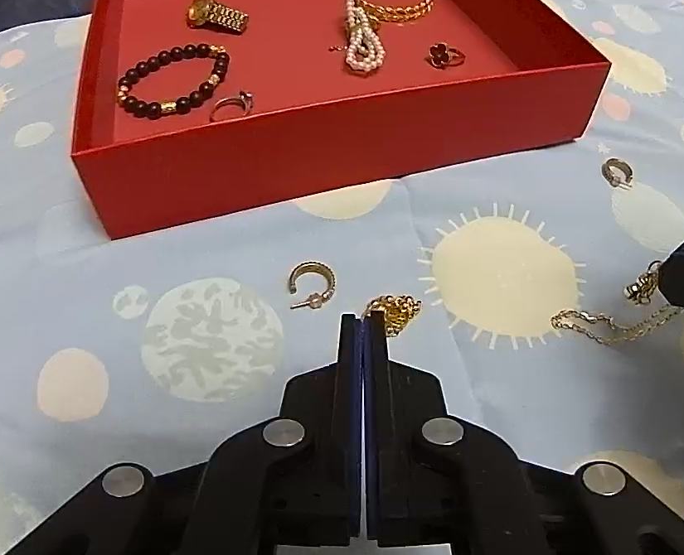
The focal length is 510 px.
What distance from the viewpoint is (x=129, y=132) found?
0.779 ft

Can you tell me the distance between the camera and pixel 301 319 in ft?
0.62

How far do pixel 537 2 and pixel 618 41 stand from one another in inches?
5.78

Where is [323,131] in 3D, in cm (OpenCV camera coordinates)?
(-0.7, -5.5, 18.9)

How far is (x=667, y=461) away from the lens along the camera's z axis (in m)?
0.16

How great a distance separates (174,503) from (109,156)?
0.13m

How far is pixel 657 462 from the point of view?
0.16m

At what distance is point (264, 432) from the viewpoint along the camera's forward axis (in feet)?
0.27

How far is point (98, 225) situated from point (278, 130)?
0.09 metres

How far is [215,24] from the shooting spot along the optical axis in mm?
298

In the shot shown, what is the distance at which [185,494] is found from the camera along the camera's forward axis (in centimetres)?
7.6

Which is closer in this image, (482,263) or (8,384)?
(8,384)

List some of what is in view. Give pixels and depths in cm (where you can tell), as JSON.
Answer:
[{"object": "gold hoop earring", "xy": [312, 286]}, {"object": "dark bead bracelet", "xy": [173, 83]}, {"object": "gold watch", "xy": [216, 12], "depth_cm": 28.6}, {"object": "silver ring", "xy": [240, 100]}, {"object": "gold bangle", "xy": [395, 0]}, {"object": "dark red flower", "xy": [444, 55], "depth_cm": 27.5}]

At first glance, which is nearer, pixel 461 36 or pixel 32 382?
pixel 32 382

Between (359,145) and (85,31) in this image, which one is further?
(85,31)

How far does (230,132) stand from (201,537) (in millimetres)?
145

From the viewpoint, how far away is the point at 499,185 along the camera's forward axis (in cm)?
22.9

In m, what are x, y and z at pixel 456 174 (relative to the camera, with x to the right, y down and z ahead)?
(0.053, -0.047, 0.229)
